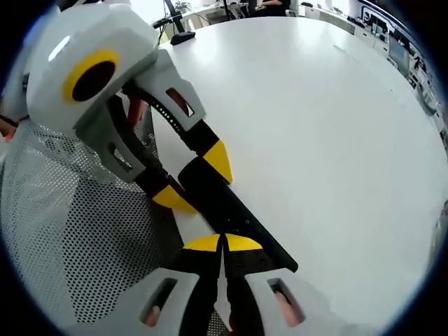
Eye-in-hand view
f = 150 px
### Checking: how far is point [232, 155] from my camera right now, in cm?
I'd say 16.8 cm.

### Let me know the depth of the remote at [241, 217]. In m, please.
It's roughly 0.130 m from the lens.

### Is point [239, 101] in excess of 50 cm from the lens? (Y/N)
N

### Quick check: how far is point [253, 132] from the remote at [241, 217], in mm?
Around 101 mm, point to point.

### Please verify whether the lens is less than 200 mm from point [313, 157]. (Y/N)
Y

